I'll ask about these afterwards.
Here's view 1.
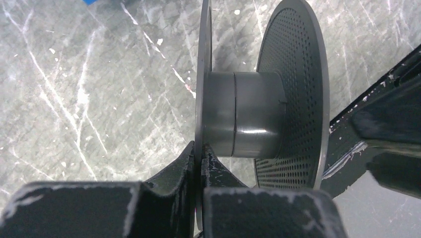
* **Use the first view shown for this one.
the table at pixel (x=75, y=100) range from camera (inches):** 10.7
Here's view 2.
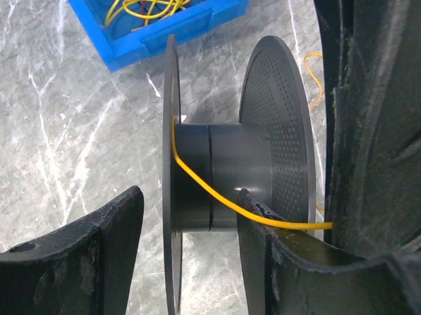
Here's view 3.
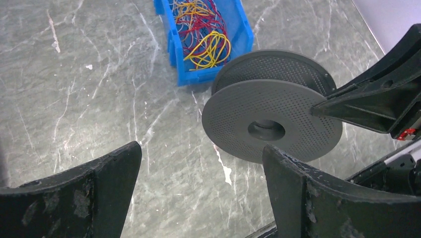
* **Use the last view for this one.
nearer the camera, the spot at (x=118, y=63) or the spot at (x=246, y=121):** spot at (x=246, y=121)
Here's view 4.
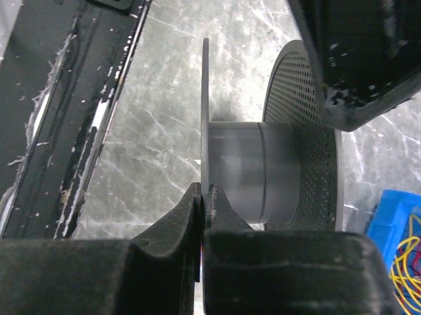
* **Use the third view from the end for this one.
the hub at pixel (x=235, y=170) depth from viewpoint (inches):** 7.8
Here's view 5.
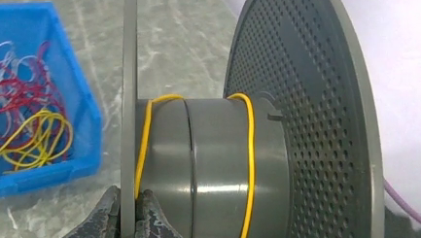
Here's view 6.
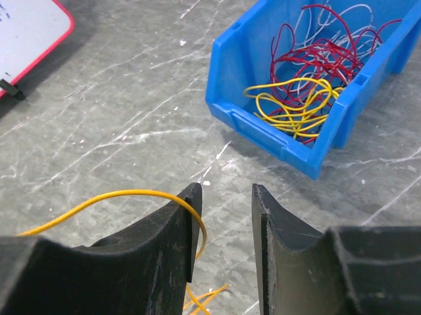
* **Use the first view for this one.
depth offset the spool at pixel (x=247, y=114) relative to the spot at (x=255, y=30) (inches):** -5.4
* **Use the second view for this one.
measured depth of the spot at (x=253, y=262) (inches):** 4.0
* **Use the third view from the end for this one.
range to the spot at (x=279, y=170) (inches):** 6.9
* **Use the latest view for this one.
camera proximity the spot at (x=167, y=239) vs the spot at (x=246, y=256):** spot at (x=167, y=239)
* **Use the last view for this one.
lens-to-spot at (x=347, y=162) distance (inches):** 12.3
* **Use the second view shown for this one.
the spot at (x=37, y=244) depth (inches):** 3.0
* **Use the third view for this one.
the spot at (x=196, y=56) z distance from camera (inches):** 18.9
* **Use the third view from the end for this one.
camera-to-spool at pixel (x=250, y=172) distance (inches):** 7.0
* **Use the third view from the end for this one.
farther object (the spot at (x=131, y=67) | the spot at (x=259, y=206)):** spot at (x=131, y=67)
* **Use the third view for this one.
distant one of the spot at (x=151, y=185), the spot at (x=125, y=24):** spot at (x=125, y=24)
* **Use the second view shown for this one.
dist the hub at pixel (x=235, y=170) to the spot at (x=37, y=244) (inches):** 5.3
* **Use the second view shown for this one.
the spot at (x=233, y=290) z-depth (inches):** 12.7
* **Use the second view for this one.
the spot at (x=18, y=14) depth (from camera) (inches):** 12.8
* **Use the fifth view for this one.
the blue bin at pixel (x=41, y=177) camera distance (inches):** 19.3
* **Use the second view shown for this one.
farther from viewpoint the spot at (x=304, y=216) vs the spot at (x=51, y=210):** spot at (x=51, y=210)
